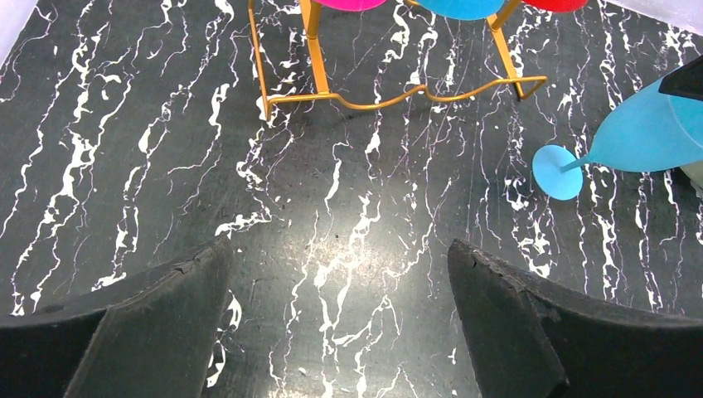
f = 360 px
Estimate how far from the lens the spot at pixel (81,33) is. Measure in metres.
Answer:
about 0.375 metres
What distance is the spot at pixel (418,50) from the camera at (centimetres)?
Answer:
about 46.3 centimetres
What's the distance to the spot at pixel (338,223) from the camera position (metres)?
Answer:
about 0.381 metres
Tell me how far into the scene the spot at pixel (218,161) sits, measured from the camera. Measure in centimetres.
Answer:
about 37.1 centimetres
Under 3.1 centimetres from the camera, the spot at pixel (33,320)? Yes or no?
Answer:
no
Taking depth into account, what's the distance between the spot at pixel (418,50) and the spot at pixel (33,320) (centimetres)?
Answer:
about 47.9 centimetres
